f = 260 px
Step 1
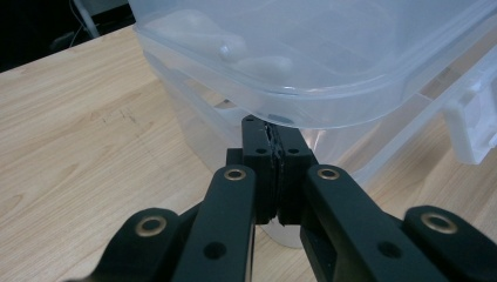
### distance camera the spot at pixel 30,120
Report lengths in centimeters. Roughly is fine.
30 centimeters

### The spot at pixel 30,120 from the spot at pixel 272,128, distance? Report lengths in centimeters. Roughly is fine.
32 centimeters

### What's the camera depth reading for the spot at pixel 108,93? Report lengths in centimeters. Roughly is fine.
32 centimeters

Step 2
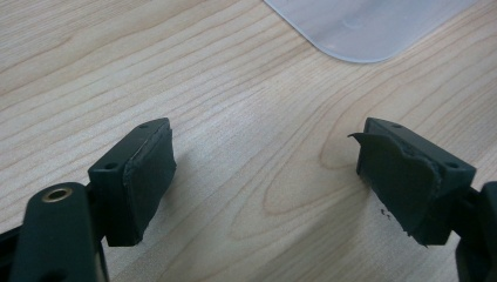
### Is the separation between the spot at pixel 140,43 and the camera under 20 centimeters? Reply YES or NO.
YES

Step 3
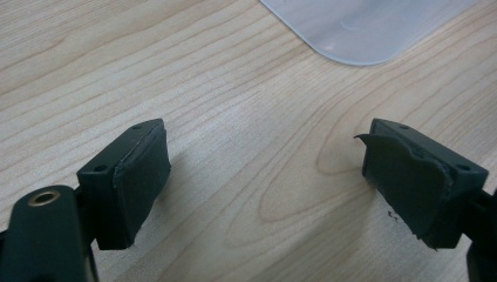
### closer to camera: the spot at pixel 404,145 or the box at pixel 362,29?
The spot at pixel 404,145

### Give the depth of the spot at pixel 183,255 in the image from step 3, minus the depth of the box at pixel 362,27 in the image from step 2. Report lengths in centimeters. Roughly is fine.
-4 centimeters

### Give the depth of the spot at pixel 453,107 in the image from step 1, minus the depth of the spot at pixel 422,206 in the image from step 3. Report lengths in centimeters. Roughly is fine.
10 centimeters

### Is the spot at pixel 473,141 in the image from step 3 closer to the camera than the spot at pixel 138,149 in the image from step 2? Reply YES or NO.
NO

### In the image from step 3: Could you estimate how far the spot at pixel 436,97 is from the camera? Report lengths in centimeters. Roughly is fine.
12 centimeters

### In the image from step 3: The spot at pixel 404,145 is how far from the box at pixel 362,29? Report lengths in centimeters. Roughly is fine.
9 centimeters

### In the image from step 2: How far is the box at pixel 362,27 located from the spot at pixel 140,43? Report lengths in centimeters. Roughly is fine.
12 centimeters

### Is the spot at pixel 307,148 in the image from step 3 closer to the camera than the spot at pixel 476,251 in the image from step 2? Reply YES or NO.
NO

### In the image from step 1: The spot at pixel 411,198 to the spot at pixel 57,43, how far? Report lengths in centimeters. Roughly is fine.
213 centimeters

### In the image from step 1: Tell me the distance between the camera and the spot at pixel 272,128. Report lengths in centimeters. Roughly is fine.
12 centimeters

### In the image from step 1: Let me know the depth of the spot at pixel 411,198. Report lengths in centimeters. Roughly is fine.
22 centimeters

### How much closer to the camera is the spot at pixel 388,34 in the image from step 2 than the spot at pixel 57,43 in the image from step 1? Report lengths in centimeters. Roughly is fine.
152 centimeters

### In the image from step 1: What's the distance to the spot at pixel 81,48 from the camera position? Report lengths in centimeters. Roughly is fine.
40 centimeters

